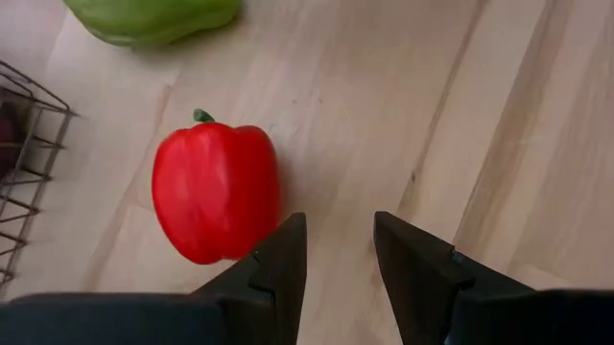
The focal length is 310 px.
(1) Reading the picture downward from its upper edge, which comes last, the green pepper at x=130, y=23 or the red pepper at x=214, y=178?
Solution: the red pepper
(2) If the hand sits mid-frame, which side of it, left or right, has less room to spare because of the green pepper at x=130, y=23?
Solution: left
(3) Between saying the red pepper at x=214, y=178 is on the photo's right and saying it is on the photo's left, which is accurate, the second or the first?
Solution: the second
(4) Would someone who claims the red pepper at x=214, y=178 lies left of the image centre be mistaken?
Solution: no
